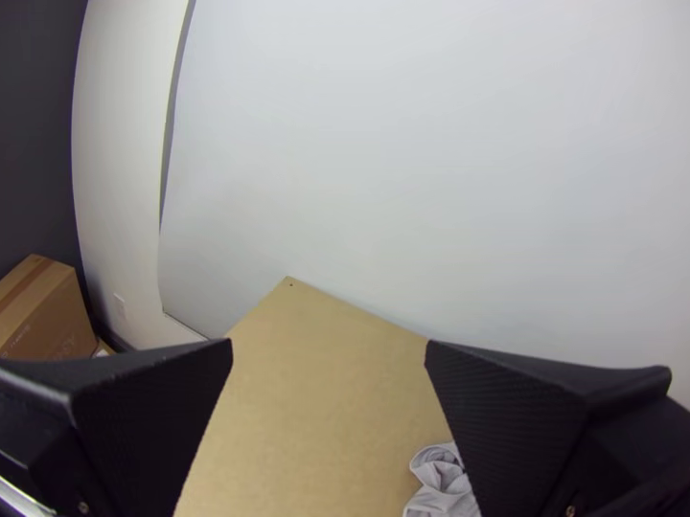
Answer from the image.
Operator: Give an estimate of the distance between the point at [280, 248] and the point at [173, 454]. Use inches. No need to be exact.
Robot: 27 inches.
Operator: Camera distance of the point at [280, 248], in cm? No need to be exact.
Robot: 73 centimeters.
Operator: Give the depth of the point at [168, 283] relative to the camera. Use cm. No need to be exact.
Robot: 92 centimeters.
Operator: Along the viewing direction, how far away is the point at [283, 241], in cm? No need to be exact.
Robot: 72 centimeters.
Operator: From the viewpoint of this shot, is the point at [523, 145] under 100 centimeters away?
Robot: Yes.
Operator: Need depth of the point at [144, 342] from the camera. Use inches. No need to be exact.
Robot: 45 inches.
